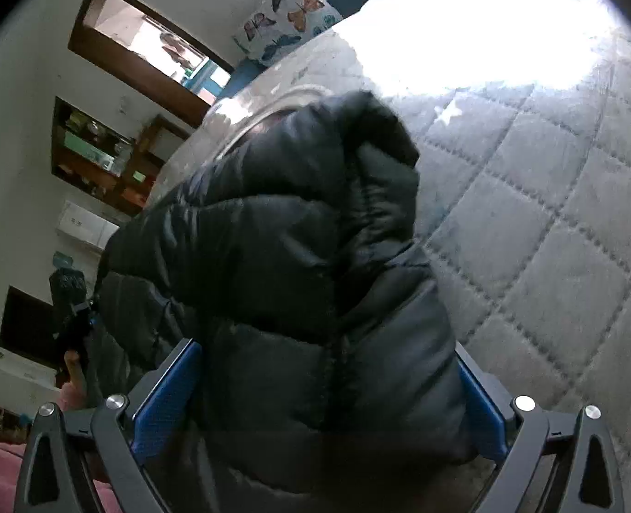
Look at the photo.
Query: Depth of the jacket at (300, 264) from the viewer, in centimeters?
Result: 8.4 cm
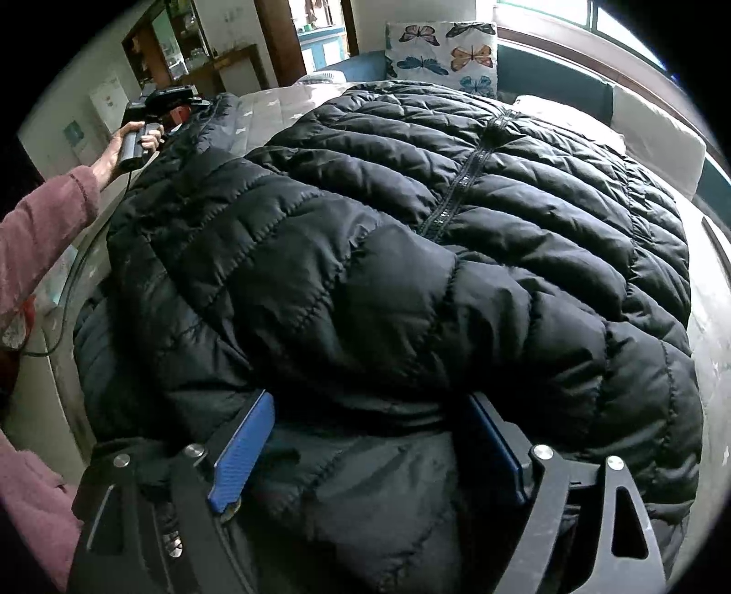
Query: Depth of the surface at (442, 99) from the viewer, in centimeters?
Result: 23.7 cm
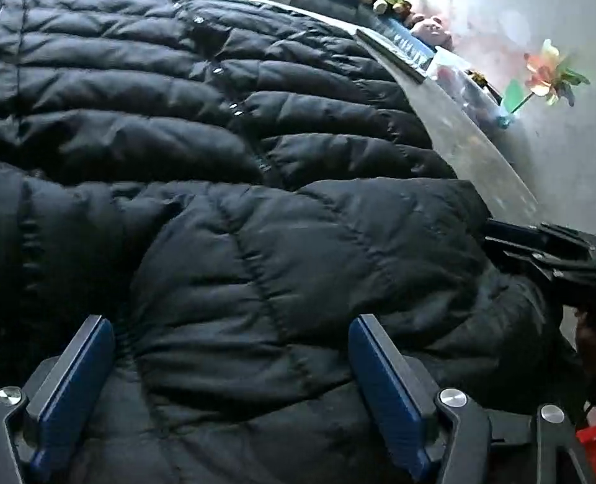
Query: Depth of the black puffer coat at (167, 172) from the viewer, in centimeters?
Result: 17.2 cm
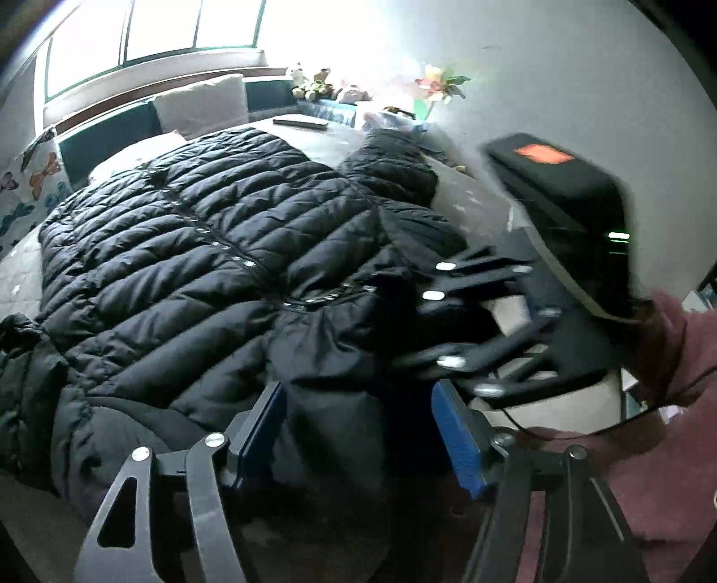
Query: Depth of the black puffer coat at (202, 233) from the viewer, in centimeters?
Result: 26.1 cm
